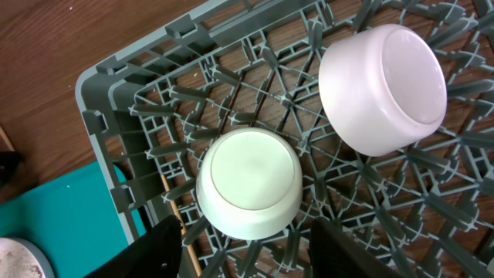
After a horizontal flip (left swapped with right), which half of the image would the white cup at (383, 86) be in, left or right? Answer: Left
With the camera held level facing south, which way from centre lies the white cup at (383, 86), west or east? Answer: West
